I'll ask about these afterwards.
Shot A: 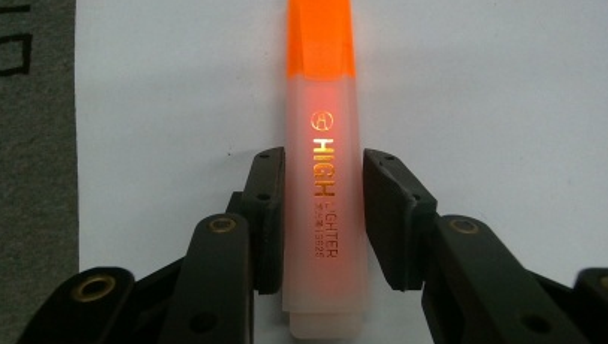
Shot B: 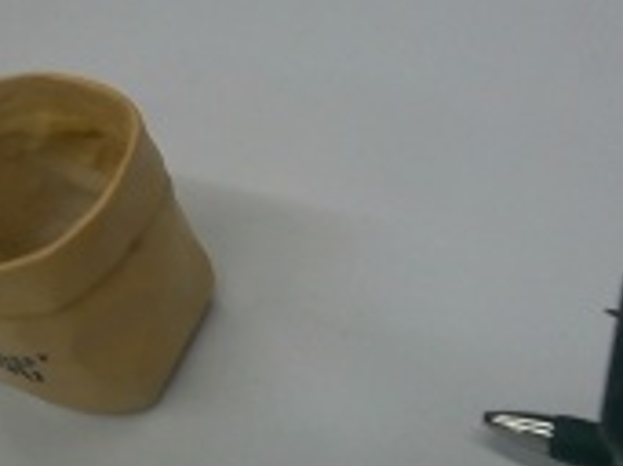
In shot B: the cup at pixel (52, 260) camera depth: 6.8 in
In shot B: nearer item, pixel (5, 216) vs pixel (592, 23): pixel (5, 216)
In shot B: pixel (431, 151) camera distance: 10.7 in
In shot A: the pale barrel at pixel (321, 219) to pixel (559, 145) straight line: 3.9 in
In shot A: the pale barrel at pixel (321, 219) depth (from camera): 3.6 in
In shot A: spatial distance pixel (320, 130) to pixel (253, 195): 1.2 in
